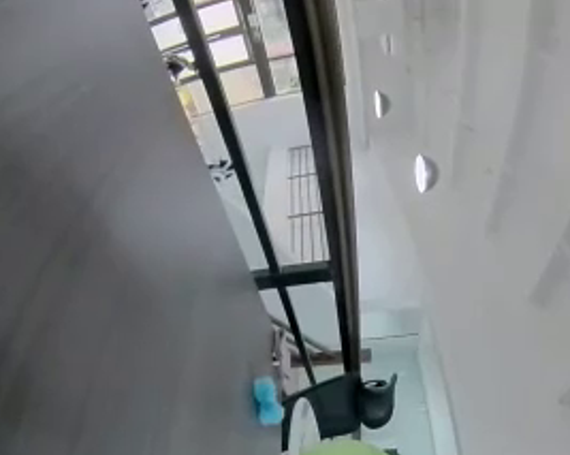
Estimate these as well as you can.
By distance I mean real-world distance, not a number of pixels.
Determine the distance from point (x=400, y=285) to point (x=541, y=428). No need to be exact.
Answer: Somewhere around 3.1 m.
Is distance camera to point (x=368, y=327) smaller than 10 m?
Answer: Yes
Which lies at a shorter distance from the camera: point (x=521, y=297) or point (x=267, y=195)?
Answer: It's point (x=521, y=297).
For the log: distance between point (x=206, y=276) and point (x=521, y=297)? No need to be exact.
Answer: 4.5 m or so.
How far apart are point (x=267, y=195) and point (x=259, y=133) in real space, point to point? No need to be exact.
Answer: 1.5 m
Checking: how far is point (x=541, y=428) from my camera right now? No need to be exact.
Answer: I'd say 2.7 m.
